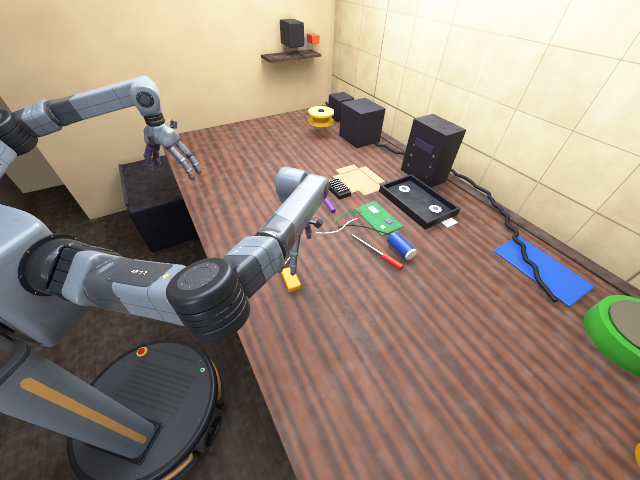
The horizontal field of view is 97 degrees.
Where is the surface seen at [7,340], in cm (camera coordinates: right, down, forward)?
(-67.7, 21.8, 61.5)

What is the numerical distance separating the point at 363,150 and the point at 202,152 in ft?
3.305

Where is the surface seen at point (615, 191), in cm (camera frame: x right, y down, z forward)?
(129.9, -21.3, 125.0)

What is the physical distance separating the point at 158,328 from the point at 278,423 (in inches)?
53.01

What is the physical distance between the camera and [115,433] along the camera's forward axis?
94.1 cm

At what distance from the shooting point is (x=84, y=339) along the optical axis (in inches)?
67.05

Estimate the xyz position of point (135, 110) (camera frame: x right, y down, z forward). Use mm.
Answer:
(-1378, -968, 2123)

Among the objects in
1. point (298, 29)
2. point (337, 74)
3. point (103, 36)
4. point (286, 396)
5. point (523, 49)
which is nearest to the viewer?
point (286, 396)

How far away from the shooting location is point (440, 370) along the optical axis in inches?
34.04

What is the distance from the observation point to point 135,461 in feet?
3.594

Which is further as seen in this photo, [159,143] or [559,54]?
[559,54]

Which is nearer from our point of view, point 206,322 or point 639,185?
point 206,322

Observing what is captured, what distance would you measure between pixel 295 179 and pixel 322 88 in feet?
7.947

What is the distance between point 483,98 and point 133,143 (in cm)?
248.4

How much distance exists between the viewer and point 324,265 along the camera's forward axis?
1144mm

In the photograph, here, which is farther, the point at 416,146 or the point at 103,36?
the point at 103,36

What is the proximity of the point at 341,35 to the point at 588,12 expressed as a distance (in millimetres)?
1780

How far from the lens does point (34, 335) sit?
0.629 m

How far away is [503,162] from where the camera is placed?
5.325 ft

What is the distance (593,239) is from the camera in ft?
4.525

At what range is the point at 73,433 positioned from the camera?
2.628ft

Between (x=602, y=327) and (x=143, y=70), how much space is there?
2.825 metres

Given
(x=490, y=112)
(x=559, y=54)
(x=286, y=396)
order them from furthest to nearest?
(x=490, y=112) > (x=559, y=54) > (x=286, y=396)
